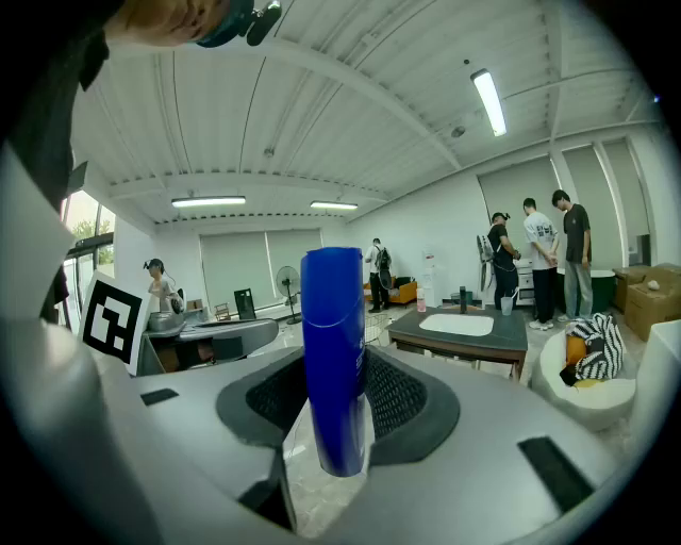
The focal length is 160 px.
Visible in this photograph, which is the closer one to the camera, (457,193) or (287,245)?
(457,193)

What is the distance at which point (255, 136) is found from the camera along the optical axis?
1.41m

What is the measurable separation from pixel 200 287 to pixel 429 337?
4.47 m

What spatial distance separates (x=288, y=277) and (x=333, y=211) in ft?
7.65

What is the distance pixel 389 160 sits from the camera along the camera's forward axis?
235.7 centimetres

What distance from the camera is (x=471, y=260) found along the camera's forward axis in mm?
2581

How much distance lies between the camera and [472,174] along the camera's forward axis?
7.424 ft

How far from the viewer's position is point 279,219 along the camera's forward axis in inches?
165.79

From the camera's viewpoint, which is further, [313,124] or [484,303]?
[484,303]

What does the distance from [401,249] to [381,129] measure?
9.169 ft

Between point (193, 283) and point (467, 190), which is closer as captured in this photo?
point (467, 190)

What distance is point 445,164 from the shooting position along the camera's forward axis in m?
2.50

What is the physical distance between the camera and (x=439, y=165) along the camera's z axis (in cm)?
254.9

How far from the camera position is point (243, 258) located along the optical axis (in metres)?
3.77

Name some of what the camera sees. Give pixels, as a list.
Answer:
- tall blue bottle [332, 352]

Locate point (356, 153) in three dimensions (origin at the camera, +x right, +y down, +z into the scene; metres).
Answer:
(0.244, -1.758, 2.122)

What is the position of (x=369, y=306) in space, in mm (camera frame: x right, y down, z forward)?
(723, 920, 3929)

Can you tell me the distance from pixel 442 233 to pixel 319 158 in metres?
2.76
